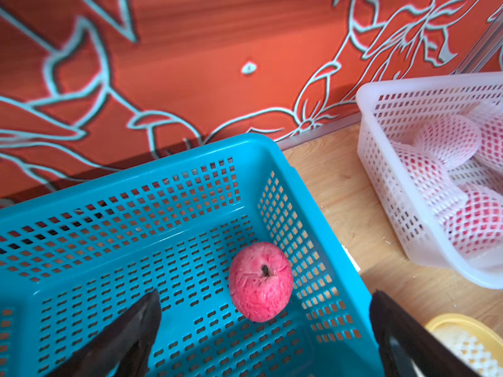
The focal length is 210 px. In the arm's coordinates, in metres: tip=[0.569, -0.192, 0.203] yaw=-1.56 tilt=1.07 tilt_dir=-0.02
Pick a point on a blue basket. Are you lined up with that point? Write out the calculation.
Blue basket: at (65, 255)
Spot straight below the gripper: (260, 319)
Gap right in the picture ≈ -0.216 m
Gap up in the picture ≈ 0.058 m
Picture right, in the arm's axes = (cos(yaw), sin(yaw)) = (cos(-1.56), sin(-1.56)) = (0.011, -1.000)
Picture up, in the arm's axes = (-sin(yaw), cos(yaw)) = (1.000, 0.011)
Move = gap right * picture right + gap up * picture up = -0.216 * (0.011, -1.000) + 0.058 * (1.000, 0.011) = (0.056, 0.217) m
Goal = tip + move = (0.569, -0.192) + (0.056, 0.217) = (0.625, 0.025) m
Distance to move = sqrt(0.056^2 + 0.217^2) = 0.224 m
Lined up (within 0.02 m)? 0.224 >= 0.02, so no
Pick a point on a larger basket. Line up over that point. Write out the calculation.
Larger basket: at (397, 104)
Spot straight below the gripper: (260, 319)
Gap right in the picture ≈ 0.211 m
Gap up in the picture ≈ 0.269 m
Picture right, in the arm's axes = (cos(yaw), sin(yaw)) = (cos(-1.56), sin(-1.56)) = (0.011, -1.000)
Picture up, in the arm's axes = (-sin(yaw), cos(yaw)) = (1.000, 0.011)
Move = gap right * picture right + gap up * picture up = 0.211 * (0.011, -1.000) + 0.269 * (1.000, 0.011) = (0.271, -0.208) m
Goal = tip + move = (0.569, -0.192) + (0.271, -0.208) = (0.840, -0.400) m
Distance to move = sqrt(0.271^2 + (-0.208)^2) = 0.342 m
Lined up before the move (within 0.02 m)? 0.342 >= 0.02, so no
